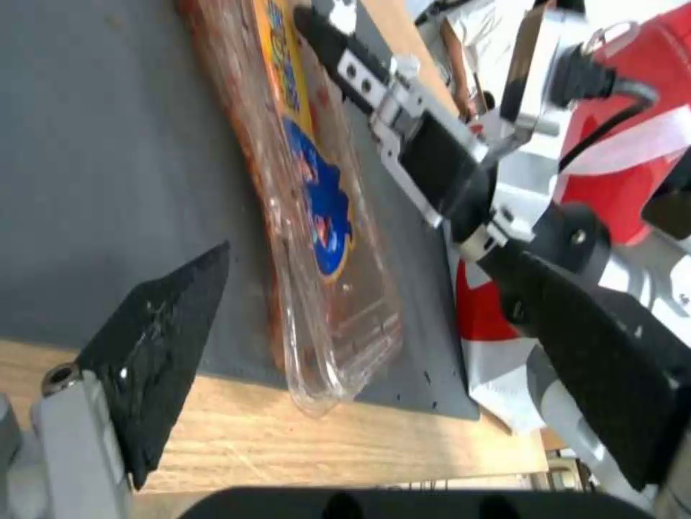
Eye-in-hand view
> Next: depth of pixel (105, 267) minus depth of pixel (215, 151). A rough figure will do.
around -6 centimeters
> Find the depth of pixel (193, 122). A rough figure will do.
around 17 centimeters
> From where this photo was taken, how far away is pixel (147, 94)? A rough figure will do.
around 16 centimeters
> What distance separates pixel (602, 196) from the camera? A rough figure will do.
around 31 centimeters
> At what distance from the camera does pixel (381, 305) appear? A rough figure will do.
around 21 centimeters
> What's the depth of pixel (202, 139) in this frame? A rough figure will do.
around 17 centimeters
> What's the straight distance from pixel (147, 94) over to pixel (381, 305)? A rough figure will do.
around 14 centimeters
